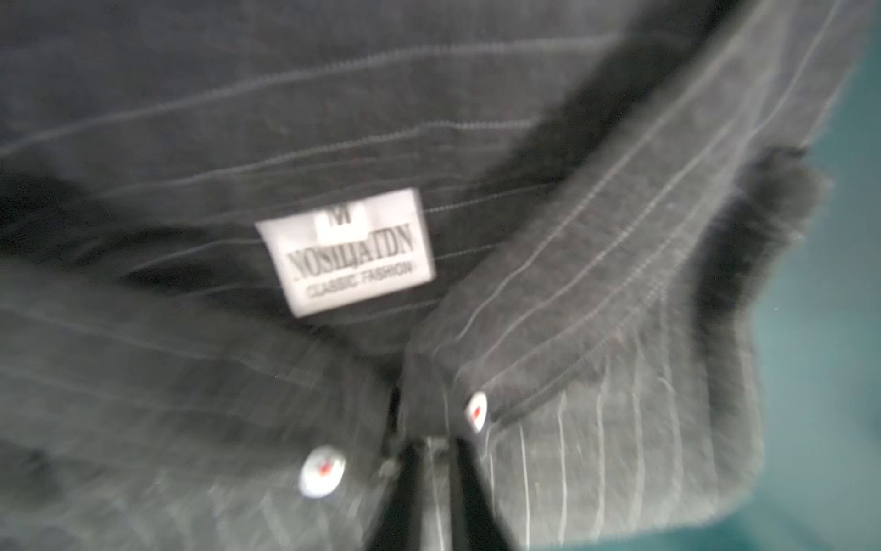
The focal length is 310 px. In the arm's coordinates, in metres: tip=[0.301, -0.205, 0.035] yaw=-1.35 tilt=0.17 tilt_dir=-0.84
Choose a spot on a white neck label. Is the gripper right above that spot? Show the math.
White neck label: at (350, 253)
Spot straight below the gripper: (433, 447)
Error right in the image ≈ -0.020 m
Error up in the image ≈ 0.055 m
Image right, in the arm's axes = (cos(yaw), sin(yaw)) = (cos(-1.35), sin(-1.35)) = (0.219, -0.976)
Image up, in the arm's axes = (-sin(yaw), cos(yaw)) = (0.976, 0.219)
Move = error right × image right + error up × image up = -0.020 × (0.219, -0.976) + 0.055 × (0.976, 0.219) = (0.049, 0.032) m
New position = tip + move = (0.301, -0.205) + (0.049, 0.032) = (0.350, -0.173) m
Distance to move = √(0.049² + 0.032²) = 0.059 m
Lined up (within 0.02 m)? 0.059 ≥ 0.02, so no
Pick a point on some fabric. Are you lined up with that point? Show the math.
Fabric: at (154, 146)
Spot straight below the gripper: (433, 447)
Error right in the image ≈ -0.058 m
Error up in the image ≈ 0.081 m
Image right, in the arm's axes = (cos(yaw), sin(yaw)) = (cos(-1.35), sin(-1.35)) = (0.219, -0.976)
Image up, in the arm's axes = (-sin(yaw), cos(yaw)) = (0.976, 0.219)
Move = error right × image right + error up × image up = -0.058 × (0.219, -0.976) + 0.081 × (0.976, 0.219) = (0.066, 0.074) m
New position = tip + move = (0.301, -0.205) + (0.066, 0.074) = (0.367, -0.131) m
Distance to move = √(0.066² + 0.074²) = 0.099 m
Lined up (within 0.02 m)? 0.099 ≥ 0.02, so no
